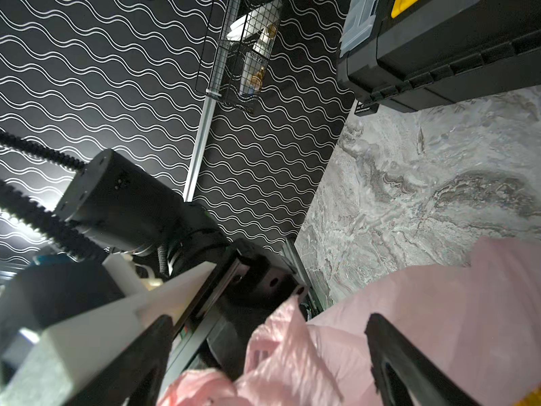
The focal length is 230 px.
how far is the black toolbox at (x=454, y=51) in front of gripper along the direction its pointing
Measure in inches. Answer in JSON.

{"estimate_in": 9.4}

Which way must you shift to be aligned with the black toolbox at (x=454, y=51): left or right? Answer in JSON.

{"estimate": "right"}

